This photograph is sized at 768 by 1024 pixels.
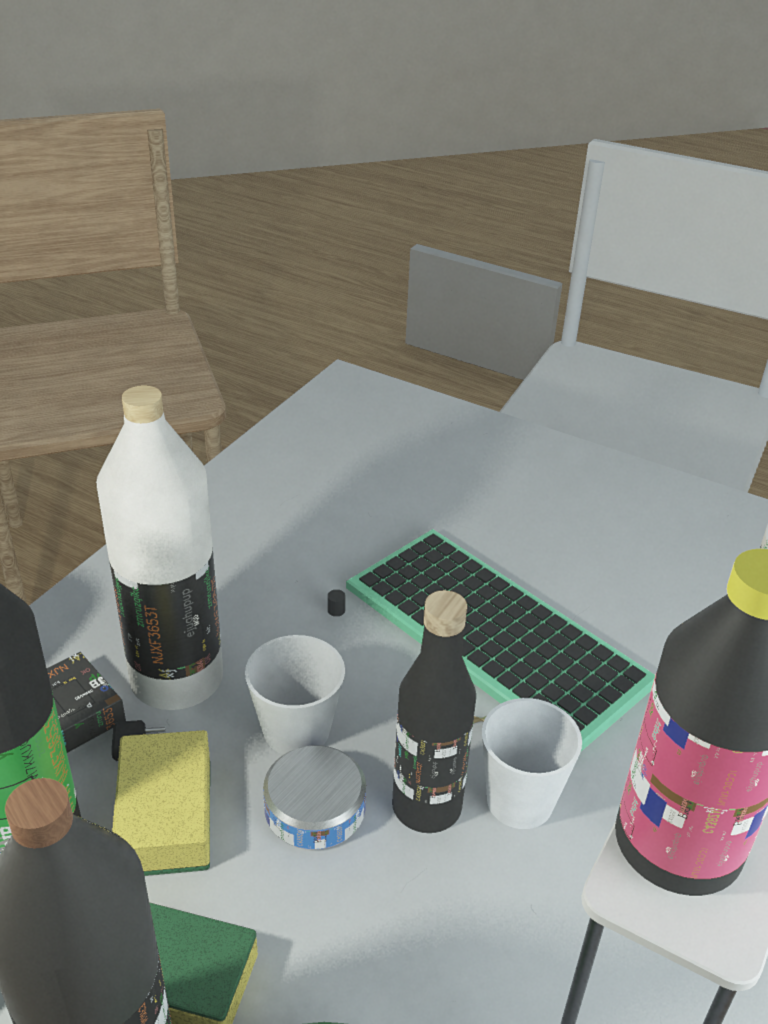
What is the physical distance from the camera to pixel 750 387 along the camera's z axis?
1963 mm

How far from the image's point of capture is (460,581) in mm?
1107

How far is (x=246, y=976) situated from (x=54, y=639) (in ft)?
1.354

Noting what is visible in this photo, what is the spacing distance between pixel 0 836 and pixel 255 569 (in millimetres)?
414

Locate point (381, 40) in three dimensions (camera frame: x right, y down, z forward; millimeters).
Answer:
(-9, -1699, 3829)

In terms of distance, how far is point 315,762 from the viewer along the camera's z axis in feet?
2.926

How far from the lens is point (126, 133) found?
188.8 cm

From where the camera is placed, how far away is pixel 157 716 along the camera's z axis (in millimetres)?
970

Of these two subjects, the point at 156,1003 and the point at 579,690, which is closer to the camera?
the point at 156,1003

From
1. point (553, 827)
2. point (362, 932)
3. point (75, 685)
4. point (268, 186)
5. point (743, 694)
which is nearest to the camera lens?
point (743, 694)

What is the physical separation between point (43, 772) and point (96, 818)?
123mm

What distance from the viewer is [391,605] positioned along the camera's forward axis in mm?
1077

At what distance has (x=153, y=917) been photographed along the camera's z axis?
0.779 m

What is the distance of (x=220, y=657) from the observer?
0.993m

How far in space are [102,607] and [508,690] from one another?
41.8 centimetres

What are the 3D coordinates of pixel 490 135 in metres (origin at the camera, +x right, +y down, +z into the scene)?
(0.420, -1.484, 4.188)

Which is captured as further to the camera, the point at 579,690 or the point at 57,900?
the point at 579,690
